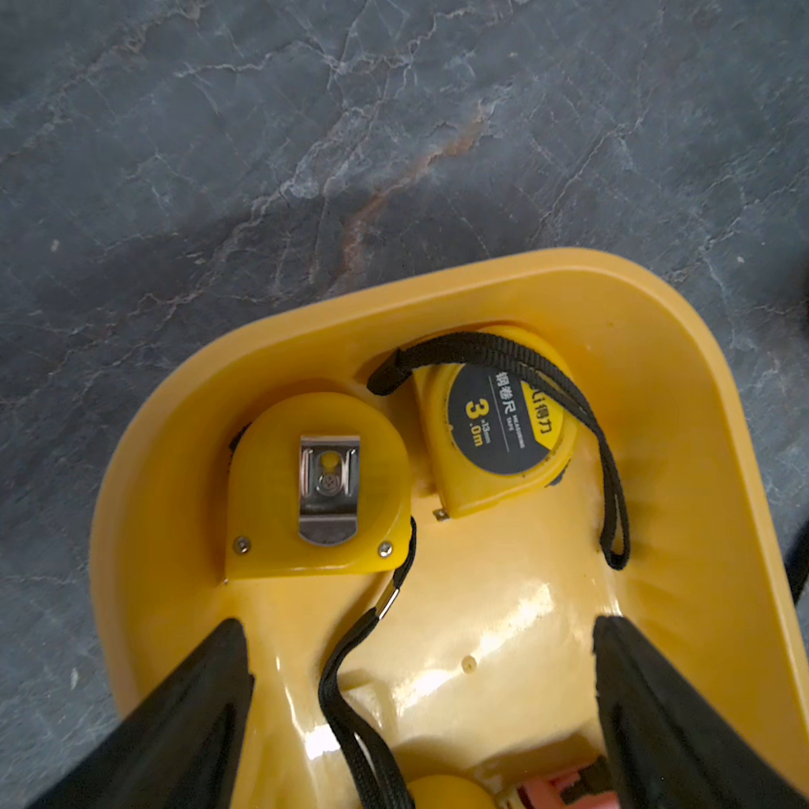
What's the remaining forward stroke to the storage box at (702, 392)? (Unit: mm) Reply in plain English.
The remaining forward travel before the fingers are even with the storage box at (702, 392) is 54 mm.
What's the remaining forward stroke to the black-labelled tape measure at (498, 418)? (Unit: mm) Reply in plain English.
The remaining forward travel before the fingers are even with the black-labelled tape measure at (498, 418) is 68 mm.
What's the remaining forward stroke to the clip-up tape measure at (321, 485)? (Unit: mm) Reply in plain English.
The remaining forward travel before the fingers are even with the clip-up tape measure at (321, 485) is 51 mm.
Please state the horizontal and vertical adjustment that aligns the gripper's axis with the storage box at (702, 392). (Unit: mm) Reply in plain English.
The alignment correction needed for the storage box at (702, 392) in the end effector's frame is 82 mm to the right and 29 mm up.
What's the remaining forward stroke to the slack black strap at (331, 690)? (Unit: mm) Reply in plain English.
The remaining forward travel before the fingers are even with the slack black strap at (331, 690) is 35 mm.
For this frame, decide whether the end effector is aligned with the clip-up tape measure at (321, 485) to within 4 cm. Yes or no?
Yes.
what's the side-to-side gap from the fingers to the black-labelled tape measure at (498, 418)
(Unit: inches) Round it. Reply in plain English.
Relative to the jaws, the side-to-side position of the black-labelled tape measure at (498, 418) is 1 in to the right.
